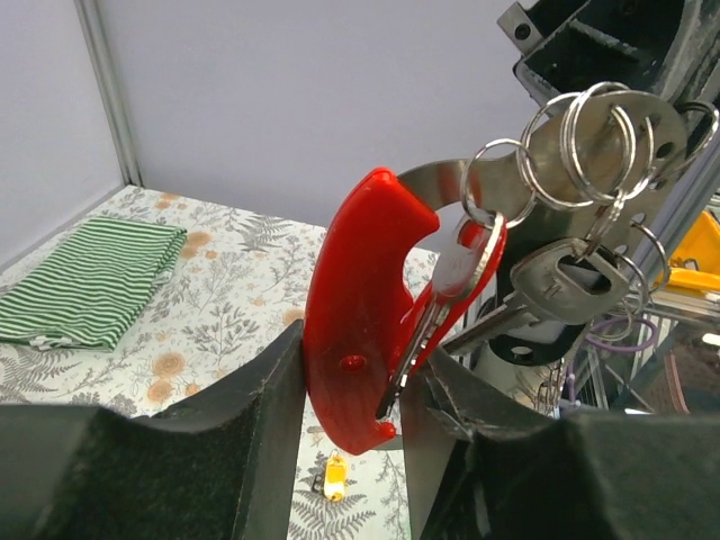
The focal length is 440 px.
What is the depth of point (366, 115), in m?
0.742
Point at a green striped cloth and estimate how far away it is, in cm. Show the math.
Pixel: (88, 291)
Opposite edges: (32, 346), (164, 226)
Size in the image = √((164 - 32)² + (346 - 226)²) = 178 px
Actual size ≈ 27.6 cm
Distance = focal length · actual size / size in the image = 440 · 27.6 / 178 = 68.2 cm
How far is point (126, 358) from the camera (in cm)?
56.4
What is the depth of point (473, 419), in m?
0.069
